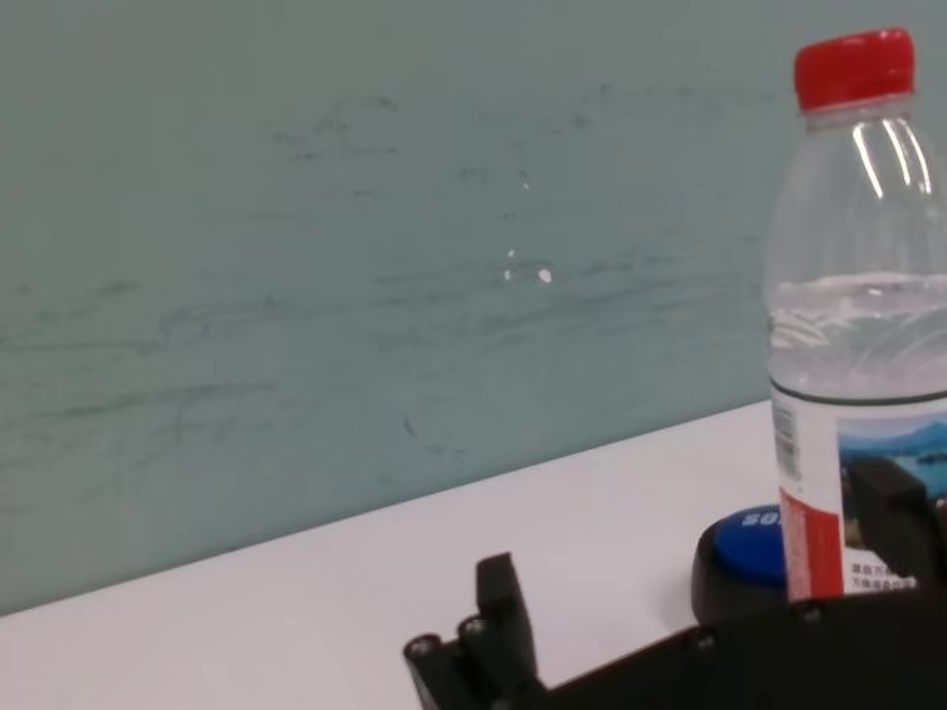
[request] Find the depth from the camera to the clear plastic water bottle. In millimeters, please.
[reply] Approximately 253 mm
